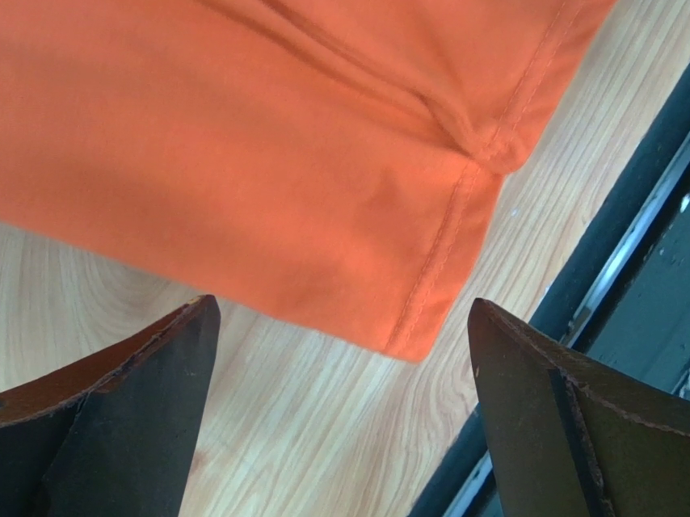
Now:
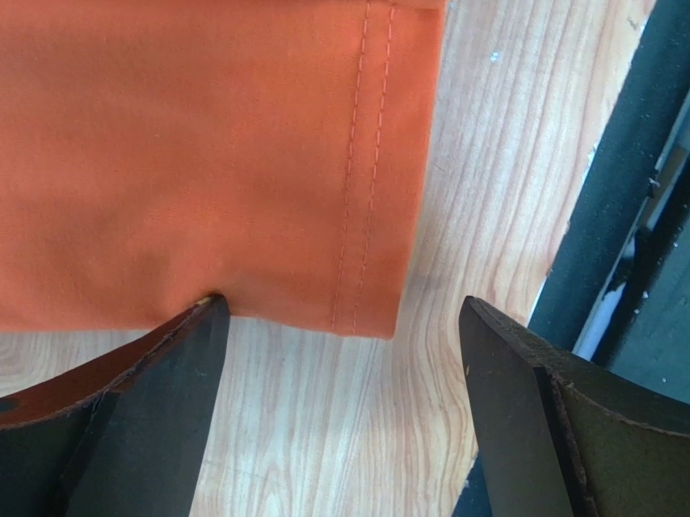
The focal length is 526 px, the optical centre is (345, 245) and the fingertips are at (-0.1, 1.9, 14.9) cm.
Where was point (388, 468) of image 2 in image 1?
[349, 494]
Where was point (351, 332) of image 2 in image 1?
[393, 354]
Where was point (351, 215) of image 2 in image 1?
[426, 272]
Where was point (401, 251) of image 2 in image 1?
[448, 303]
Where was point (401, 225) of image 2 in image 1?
[454, 285]
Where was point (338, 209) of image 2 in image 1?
[420, 266]
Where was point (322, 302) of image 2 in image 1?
[387, 329]
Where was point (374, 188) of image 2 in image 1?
[446, 258]
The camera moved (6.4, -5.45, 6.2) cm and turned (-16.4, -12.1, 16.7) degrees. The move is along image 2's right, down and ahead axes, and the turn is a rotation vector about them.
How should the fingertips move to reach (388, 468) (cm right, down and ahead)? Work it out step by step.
Match in image 1: (349, 494)
Lens distortion: small
With the camera's turn undone = (349, 494) rotated by (16.4, 12.1, -16.7) degrees = (504, 308)
Shift in y = 308 - 468 = -160 px
Pixels from centre = 308 - 245 = 63 px
Depth = (focal length × move down - pixels from centre × move ahead) / shift = (526 × (-5.45) - 63 × 6.2) / (-160) = (-2866.7 - 390.6) / (-160) = -3257.3 / (-160) = 20.4 cm
Right of the camera = (x - centre x) × depth / focal length = (388 - 345) × 20.4 / 526 = 1.7 cm
Down from the camera = (y - centre y) × depth / focal length = (468 - 245) × 20.4 / 526 = 8.6 cm
Offset = (right, down, depth) - fingertips = (1.7, 8.6, 20.4) - (-0.1, 1.9, 14.9) = (1.8, 6.7, 5.5) cm
If I closed now, would that point be between the fingertips? no
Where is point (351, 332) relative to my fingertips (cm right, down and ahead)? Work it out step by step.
Match in image 1: (393, 354)
Lens distortion: small
With the camera's turn undone = (393, 354) rotated by (16.4, 12.1, -16.7) degrees = (515, 169)
Shift in x = 515 - 351 = 164 px
Pixels from centre = 515 - 345 = 170 px
Depth = (focal length × move right - pixels from centre × move ahead) / shift = (526 × 6.4 - 170 × 6.2) / 164 = (3366.4 - 1054) / 164 = 2312.4 / 164 = 14.1 cm
Right of the camera = (x - centre x) × depth / focal length = (351 - 345) × 14.1 / 526 = 0.2 cm
Down from the camera = (y - centre y) × depth / focal length = (332 - 245) × 14.1 / 526 = 2.3 cm
Offset = (right, down, depth) - fingertips = (0.2, 2.3, 14.1) - (-0.1, 1.9, 14.9) = (0.3, 0.4, -0.8) cm
If I closed now, would that point be between the fingertips? yes
